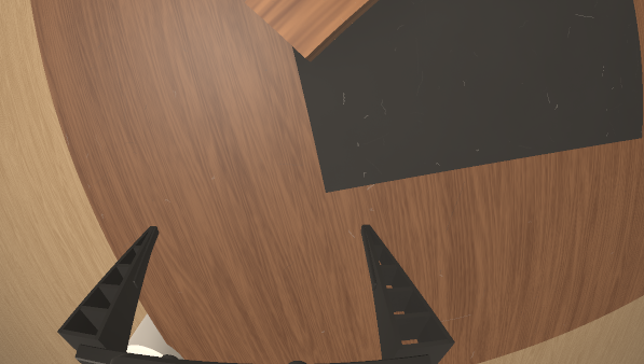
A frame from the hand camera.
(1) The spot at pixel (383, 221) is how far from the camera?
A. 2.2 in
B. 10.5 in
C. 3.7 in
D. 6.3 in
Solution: B.
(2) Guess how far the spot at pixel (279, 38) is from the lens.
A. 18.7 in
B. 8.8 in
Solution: B.
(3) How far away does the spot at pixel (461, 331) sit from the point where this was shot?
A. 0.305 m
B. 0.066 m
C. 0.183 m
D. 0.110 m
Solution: A.
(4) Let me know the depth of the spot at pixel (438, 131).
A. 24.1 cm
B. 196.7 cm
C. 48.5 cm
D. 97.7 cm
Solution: A.
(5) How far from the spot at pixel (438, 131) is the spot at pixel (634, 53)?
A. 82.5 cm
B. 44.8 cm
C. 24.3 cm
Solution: C.
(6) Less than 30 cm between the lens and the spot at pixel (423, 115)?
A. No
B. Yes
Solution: B.
